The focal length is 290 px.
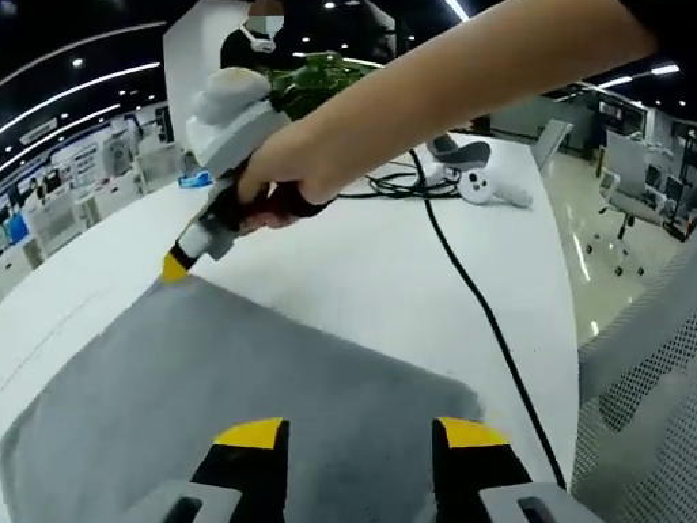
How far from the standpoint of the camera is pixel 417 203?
46.3 centimetres

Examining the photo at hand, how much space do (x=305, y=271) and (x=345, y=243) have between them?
7.0 centimetres

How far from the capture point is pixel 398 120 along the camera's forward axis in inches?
5.68

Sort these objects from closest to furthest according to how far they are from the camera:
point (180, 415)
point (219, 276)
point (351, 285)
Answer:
point (180, 415) → point (351, 285) → point (219, 276)

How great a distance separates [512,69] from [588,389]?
236 mm

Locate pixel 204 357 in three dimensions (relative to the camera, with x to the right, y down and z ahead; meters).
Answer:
(-0.122, 0.076, 0.209)

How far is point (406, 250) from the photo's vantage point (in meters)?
0.33

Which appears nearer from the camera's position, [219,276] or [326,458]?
[326,458]

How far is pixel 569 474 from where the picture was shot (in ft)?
0.32

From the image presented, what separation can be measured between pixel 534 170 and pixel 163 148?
2822 millimetres

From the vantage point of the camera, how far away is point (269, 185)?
0.689 feet

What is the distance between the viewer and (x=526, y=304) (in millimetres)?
234

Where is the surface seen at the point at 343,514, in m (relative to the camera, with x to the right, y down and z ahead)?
(-0.006, 0.129, 0.106)

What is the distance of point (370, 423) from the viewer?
0.510 ft

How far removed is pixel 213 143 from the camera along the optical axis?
18.3 cm

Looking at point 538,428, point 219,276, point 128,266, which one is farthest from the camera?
point 128,266

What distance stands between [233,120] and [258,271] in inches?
7.03

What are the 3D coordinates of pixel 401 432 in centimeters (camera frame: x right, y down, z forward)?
(3.0, 10.1, 14.8)

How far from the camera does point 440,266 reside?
29.6cm

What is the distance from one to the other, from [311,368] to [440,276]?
16.0 centimetres

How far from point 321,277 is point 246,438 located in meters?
0.22

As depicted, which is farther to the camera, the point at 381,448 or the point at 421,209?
the point at 421,209

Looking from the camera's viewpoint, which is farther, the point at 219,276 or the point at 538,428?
the point at 219,276
